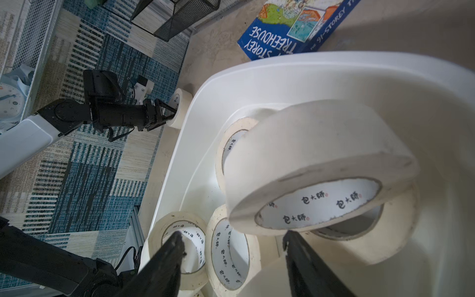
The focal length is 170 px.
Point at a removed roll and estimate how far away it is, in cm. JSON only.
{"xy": [180, 101], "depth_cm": 49.1}
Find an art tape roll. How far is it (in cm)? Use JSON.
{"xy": [322, 162], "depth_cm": 7.2}
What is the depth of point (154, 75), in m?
0.659
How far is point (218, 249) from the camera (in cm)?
26.1
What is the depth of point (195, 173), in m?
0.330
